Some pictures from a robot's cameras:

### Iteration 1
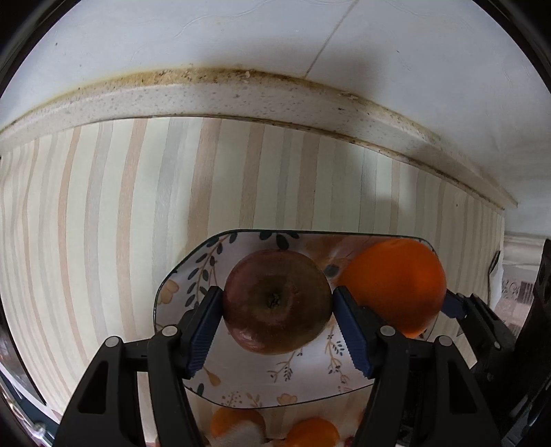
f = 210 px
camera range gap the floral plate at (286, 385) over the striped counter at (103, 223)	2.6 cm.

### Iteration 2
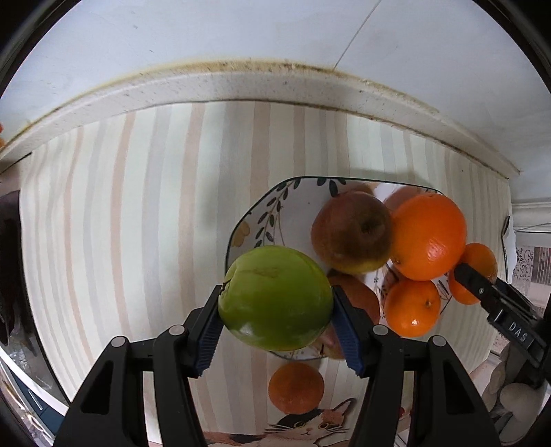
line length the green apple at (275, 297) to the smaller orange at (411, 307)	14.5 cm.
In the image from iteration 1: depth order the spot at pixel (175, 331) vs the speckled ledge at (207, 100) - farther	The speckled ledge at (207, 100).
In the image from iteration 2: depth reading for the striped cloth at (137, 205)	16.5 cm.
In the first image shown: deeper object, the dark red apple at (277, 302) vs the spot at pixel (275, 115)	The spot at pixel (275, 115).
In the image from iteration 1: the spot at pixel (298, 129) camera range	15.8 cm.
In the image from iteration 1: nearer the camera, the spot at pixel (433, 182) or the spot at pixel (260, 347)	The spot at pixel (260, 347).
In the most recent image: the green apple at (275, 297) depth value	8.0 cm.
